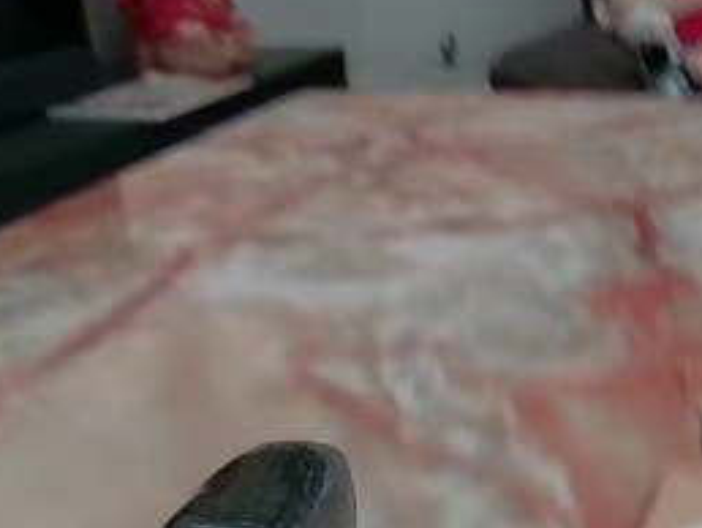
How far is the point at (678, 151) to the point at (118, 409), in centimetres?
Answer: 43 centimetres
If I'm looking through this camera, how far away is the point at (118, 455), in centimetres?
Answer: 39 centimetres
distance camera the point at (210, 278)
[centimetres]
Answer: 55 centimetres
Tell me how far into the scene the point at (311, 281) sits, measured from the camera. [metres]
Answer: 0.53 metres
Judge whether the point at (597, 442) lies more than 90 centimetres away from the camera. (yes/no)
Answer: no
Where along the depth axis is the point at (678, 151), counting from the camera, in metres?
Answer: 0.71 metres
